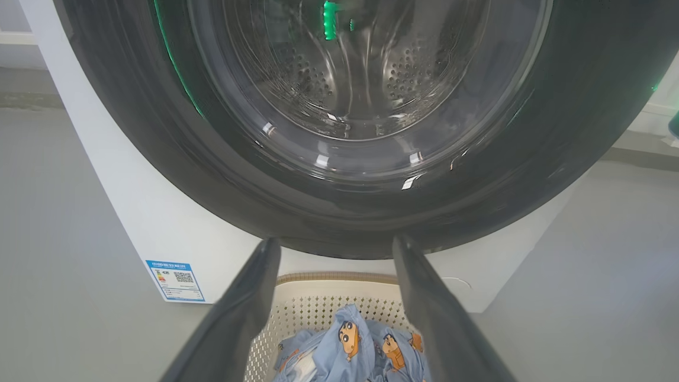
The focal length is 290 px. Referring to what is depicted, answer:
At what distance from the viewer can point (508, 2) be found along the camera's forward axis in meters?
0.247

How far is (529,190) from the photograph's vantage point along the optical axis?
29.2cm

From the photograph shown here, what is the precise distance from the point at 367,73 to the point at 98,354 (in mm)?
549

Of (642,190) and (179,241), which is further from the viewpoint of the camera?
(642,190)

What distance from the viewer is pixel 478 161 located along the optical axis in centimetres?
30.1

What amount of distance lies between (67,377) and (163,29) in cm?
49.2

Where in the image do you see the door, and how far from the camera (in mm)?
(345, 104), 332 mm

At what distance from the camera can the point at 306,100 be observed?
32.5cm

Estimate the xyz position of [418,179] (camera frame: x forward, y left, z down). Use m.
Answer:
(0.323, -0.085, -0.012)

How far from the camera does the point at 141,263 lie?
55.6cm

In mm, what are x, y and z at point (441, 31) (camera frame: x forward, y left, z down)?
(280, -98, -154)

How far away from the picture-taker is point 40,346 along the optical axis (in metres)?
0.426

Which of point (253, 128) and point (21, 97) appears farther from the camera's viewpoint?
point (21, 97)

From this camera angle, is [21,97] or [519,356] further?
[21,97]

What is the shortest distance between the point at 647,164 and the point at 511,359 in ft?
4.064

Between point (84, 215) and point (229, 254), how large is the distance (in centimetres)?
46.5

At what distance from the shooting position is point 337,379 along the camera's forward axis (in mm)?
345

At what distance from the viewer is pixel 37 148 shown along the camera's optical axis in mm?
805
